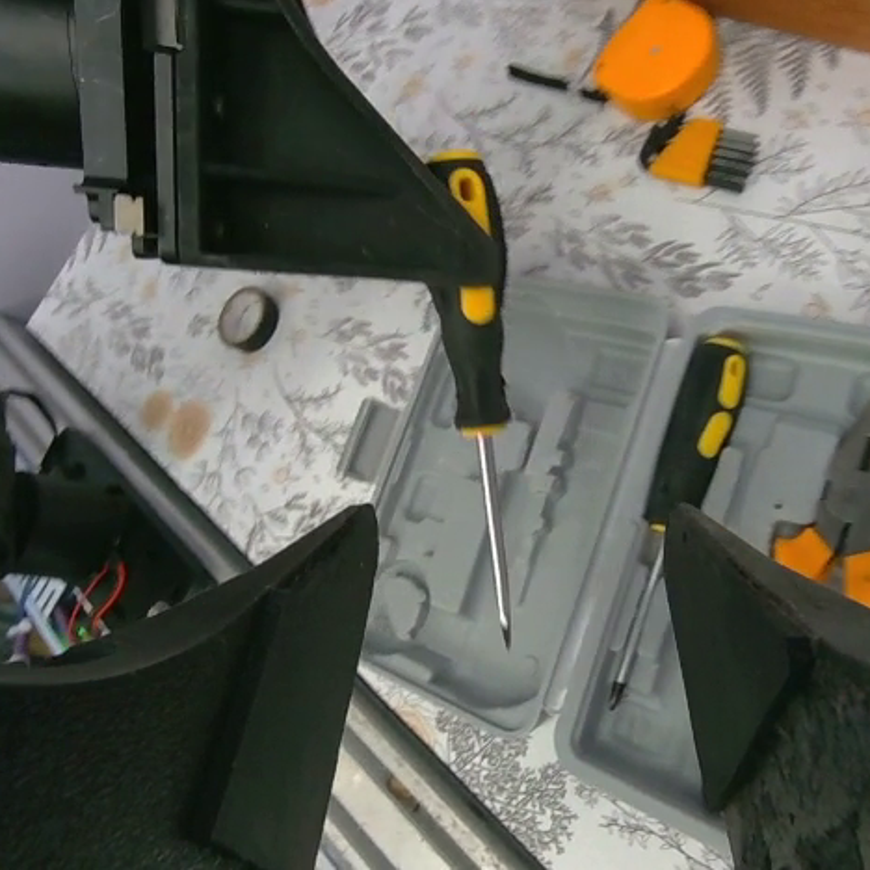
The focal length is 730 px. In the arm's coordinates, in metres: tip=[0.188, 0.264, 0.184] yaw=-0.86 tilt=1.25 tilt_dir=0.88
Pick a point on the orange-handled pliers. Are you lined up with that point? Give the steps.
Orange-handled pliers: at (852, 527)
Where the gripper would land if it went straight down: (718, 604)
Error right in the image ≈ 0.056 m
Error up in the image ≈ 0.023 m
Image right, in the arm's axes = (cos(yaw), sin(yaw)) = (cos(-0.86), sin(-0.86)) = (0.652, -0.758)
Image up, in the arm's axes = (-sin(yaw), cos(yaw)) = (0.758, 0.652)
Move = error right · image right + error up · image up = 0.056 · (0.652, -0.758) + 0.023 · (0.758, 0.652) = (0.054, -0.027) m
Goal = tip + move = (0.188, 0.264) + (0.054, -0.027) = (0.242, 0.237) m
Distance to move = √(0.054² + (-0.027)²) = 0.060 m
Lined up (within 0.02 m)? 0.060 ≥ 0.02, so no
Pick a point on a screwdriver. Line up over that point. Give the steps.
Screwdriver: at (711, 395)
Where the gripper would land if it went straight down: (718, 604)
Error right in the image ≈ 0.012 m
Error up in the image ≈ 0.080 m
Image right, in the arm's axes = (cos(yaw), sin(yaw)) = (cos(-0.86), sin(-0.86)) = (0.652, -0.758)
Image up, in the arm's axes = (-sin(yaw), cos(yaw)) = (0.758, 0.652)
Move = error right · image right + error up · image up = 0.012 · (0.652, -0.758) + 0.080 · (0.758, 0.652) = (0.068, 0.043) m
Goal = tip + move = (0.188, 0.264) + (0.068, 0.043) = (0.256, 0.307) m
Distance to move = √(0.068² + 0.043²) = 0.080 m
Lined up before moving (within 0.02 m)? 0.080 ≥ 0.02, so no
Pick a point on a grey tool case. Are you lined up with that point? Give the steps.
Grey tool case: at (595, 359)
Where the gripper would land if it went straight down: (718, 604)
Error right in the image ≈ -0.046 m
Error up in the image ≈ 0.116 m
Image right, in the arm's axes = (cos(yaw), sin(yaw)) = (cos(-0.86), sin(-0.86)) = (0.652, -0.758)
Image up, in the arm's axes = (-sin(yaw), cos(yaw)) = (0.758, 0.652)
Move = error right · image right + error up · image up = -0.046 · (0.652, -0.758) + 0.116 · (0.758, 0.652) = (0.058, 0.111) m
Goal = tip + move = (0.188, 0.264) + (0.058, 0.111) = (0.246, 0.375) m
Distance to move = √(0.058² + 0.111²) = 0.125 m
Lined up (within 0.02 m)? 0.125 ≥ 0.02, so no
